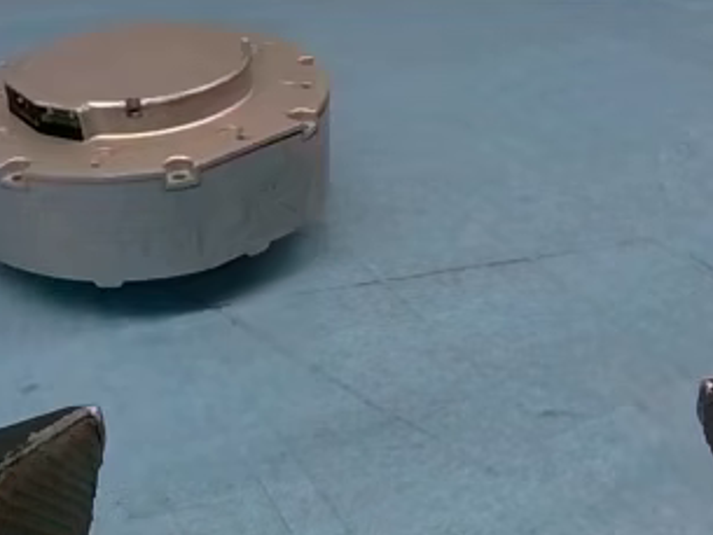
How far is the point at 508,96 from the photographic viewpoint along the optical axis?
0.329 metres

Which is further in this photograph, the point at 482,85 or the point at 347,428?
the point at 482,85

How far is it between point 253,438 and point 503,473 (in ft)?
0.157

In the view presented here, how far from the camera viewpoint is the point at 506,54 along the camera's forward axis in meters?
0.367

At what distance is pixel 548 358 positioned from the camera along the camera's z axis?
0.201 metres

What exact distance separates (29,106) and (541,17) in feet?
0.864

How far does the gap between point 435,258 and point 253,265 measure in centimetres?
4.6

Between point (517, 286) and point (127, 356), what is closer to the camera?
point (127, 356)

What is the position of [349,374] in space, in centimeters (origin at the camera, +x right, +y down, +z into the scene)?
(-0.2, 2.3, 19.4)

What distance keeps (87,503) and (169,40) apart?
0.162 m

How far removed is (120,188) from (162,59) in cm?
4.4

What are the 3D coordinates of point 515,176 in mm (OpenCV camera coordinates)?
(47, -27, 276)

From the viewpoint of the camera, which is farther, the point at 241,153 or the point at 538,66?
the point at 538,66

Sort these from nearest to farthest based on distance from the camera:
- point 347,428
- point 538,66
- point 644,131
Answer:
point 347,428 < point 644,131 < point 538,66

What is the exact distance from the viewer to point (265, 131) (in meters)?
0.210

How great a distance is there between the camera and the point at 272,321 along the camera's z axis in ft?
0.686

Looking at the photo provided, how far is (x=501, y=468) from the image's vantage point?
0.172 m

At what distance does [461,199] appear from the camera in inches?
10.30

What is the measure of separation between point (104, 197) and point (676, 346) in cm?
13.0

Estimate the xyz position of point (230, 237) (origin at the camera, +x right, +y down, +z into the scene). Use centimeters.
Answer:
(-2.9, -0.7, 21.3)

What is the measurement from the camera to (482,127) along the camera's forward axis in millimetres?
306

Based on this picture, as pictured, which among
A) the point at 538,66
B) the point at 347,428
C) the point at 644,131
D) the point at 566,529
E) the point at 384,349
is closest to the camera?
the point at 566,529

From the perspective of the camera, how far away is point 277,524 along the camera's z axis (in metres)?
0.158
